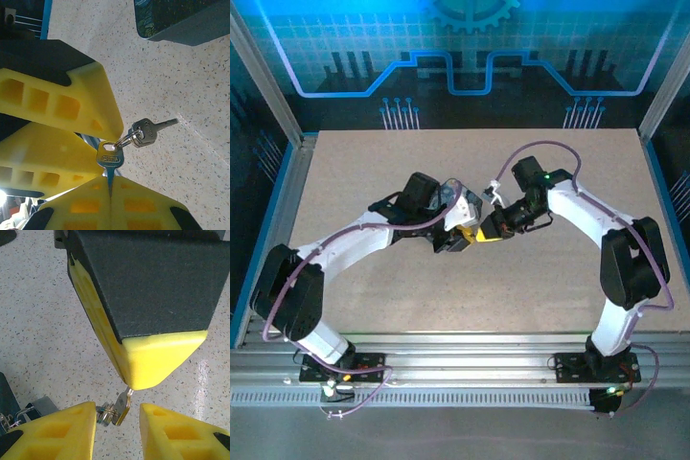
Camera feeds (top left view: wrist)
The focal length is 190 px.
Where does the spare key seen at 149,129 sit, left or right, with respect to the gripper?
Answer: Right
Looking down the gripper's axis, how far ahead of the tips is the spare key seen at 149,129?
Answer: 2.5 centimeters
